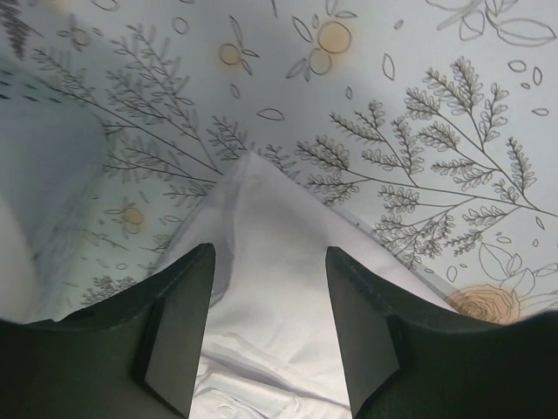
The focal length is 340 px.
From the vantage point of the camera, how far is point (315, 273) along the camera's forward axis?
18.1cm

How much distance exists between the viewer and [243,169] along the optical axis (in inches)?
6.38

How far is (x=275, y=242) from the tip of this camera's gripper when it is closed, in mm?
26

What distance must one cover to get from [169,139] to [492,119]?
0.457 ft

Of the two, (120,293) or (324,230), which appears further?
(324,230)

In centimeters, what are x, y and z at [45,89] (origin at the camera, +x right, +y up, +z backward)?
(-9.7, 5.3, -14.5)

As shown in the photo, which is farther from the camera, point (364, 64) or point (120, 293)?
point (364, 64)

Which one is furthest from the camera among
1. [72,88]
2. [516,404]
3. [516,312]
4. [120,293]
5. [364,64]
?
[516,312]

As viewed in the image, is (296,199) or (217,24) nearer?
(217,24)

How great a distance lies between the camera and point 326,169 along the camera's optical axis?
15.7 cm

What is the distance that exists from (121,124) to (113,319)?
0.12 m

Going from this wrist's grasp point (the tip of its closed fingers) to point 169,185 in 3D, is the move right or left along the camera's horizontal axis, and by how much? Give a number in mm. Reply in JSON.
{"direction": "left", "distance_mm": 50}

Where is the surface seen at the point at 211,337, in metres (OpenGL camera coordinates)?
(-0.036, -0.074, -0.202)

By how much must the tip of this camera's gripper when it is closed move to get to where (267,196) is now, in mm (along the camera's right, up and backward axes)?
(-1, 26, -16)

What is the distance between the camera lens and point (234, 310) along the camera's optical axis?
0.633 feet

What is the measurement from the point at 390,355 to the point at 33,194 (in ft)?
0.34

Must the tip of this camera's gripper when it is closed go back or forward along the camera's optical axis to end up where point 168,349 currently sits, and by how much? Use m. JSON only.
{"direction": "back", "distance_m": 0.061}

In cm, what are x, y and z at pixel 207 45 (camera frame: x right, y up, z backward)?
(-2.6, 6.8, -13.9)

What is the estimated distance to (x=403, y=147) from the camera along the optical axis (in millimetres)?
147

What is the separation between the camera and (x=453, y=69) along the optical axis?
0.13 metres

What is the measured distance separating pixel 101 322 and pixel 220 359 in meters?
0.16

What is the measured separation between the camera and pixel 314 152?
15.4cm

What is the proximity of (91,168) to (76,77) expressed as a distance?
1.80 inches

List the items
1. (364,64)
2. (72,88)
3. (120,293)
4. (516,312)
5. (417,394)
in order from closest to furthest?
(417,394), (120,293), (364,64), (72,88), (516,312)

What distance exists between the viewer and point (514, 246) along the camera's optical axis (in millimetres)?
161

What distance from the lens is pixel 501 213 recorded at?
15.5 cm

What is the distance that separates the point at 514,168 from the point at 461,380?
12.9 cm
